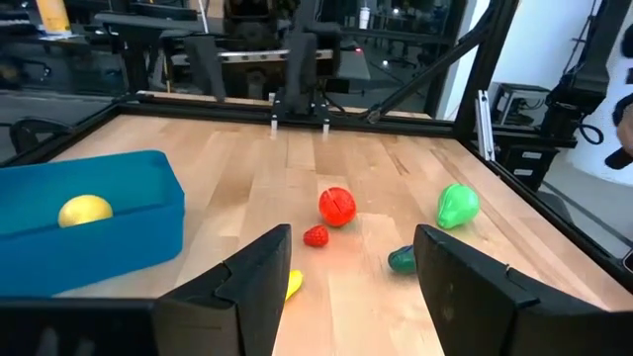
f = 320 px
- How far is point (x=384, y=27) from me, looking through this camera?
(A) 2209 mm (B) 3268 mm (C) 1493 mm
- B
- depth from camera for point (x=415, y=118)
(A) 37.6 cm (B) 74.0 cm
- B
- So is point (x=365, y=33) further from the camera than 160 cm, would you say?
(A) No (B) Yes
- B
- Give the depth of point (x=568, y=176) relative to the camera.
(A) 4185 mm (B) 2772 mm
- B
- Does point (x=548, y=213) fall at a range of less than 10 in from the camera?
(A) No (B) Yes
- A
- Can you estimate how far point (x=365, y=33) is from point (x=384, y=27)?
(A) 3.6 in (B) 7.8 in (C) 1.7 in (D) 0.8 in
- B
